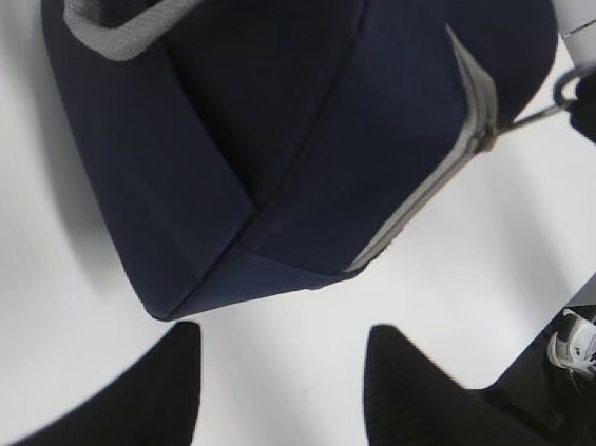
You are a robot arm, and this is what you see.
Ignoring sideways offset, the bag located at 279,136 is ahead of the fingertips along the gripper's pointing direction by 7.1 centimetres.
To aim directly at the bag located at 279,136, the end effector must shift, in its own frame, up.
